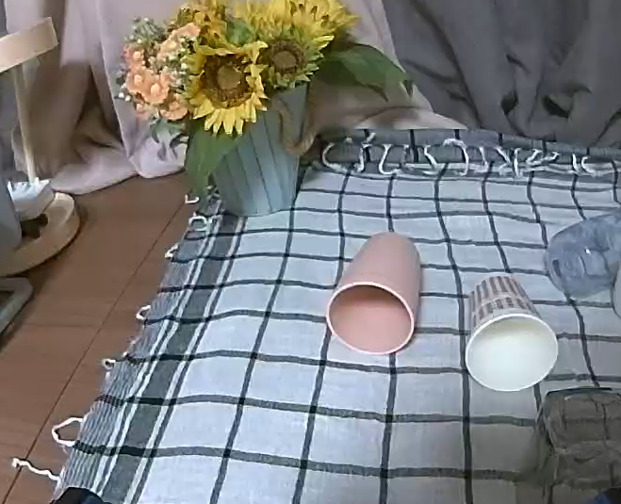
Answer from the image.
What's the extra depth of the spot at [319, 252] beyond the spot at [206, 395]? The offset in depth of the spot at [319, 252] relative to the spot at [206, 395] is 17.1 cm.
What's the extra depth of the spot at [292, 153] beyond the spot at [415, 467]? The offset in depth of the spot at [292, 153] relative to the spot at [415, 467] is 30.4 cm.
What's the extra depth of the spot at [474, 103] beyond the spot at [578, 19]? The offset in depth of the spot at [474, 103] relative to the spot at [578, 19] is 14.1 cm.
